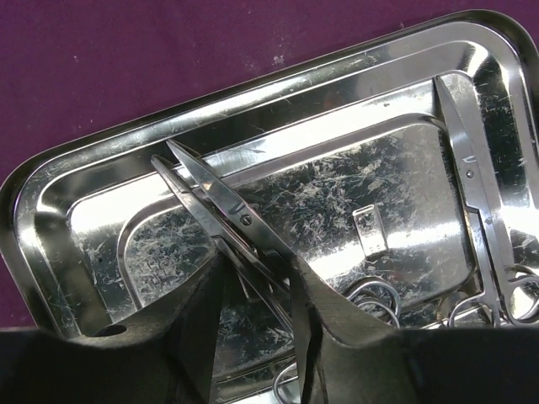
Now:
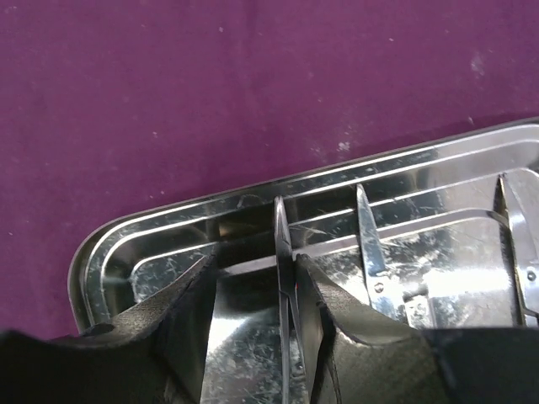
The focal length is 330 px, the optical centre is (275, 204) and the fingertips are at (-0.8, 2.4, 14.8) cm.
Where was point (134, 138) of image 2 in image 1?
[51, 63]
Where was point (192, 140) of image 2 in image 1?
[117, 61]
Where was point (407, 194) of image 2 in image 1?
[344, 104]
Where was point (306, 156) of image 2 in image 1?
[240, 72]
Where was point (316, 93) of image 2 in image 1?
[245, 5]
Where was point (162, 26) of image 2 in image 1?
out of view
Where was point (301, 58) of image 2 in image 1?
out of view
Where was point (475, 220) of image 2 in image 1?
[413, 126]
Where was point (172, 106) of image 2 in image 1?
[91, 25]
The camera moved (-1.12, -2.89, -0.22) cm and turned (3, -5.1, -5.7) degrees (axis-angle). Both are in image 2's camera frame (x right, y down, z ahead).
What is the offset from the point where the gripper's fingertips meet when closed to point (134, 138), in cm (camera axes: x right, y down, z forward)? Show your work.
Same point in image 1: (51, 63)
Lens distortion: small
Corrected for the turn = (51, 63) rotated by (-3, 5.1, 5.7) degrees = (109, 71)
Parallax in y = 71 - 138 = -67 px
Pixels from centre = 71 - 204 = -133 px
Depth = (focal length * move down - pixels from centre * move ahead) / parallax = (330 * (-2.89) - (-133) * (-0.22)) / (-67) = (-953.7 - 29.26) / (-67) = -982.96 / (-67) = 14.7 cm
Right of the camera = (x - centre x) * depth / focal length = (134 - 275) * 14.7 / 330 = -6.3 cm
Down from the camera = (y - centre y) * depth / focal length = (138 - 204) * 14.7 / 330 = -2.9 cm
Offset = (right, down, depth) - fingertips = (-6.3, -2.9, 14.7) - (-0.8, 2.4, 14.8) = (-5.5, -5.3, -0.1) cm
Is that point where the fingertips would close? no
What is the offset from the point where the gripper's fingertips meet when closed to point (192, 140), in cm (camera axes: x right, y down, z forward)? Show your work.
Same point in image 1: (117, 61)
Lens distortion: small
Corrected for the turn = (117, 61) rotated by (-3, 5.1, 5.7) degrees = (168, 73)
Parallax in y = 73 - 140 = -67 px
Pixels from centre = 73 - 204 = -131 px
Depth = (focal length * move down - pixels from centre * move ahead) / parallax = (330 * (-2.89) - (-131) * (-0.22)) / (-67) = (-953.7 - 28.82) / (-67) = -982.52 / (-67) = 14.7 cm
Right of the camera = (x - centre x) * depth / focal length = (192 - 275) * 14.7 / 330 = -3.7 cm
Down from the camera = (y - centre y) * depth / focal length = (140 - 204) * 14.7 / 330 = -2.9 cm
Offset = (right, down, depth) - fingertips = (-3.7, -2.9, 14.7) - (-0.8, 2.4, 14.8) = (-2.9, -5.3, -0.1) cm
Is that point where the fingertips would close? no
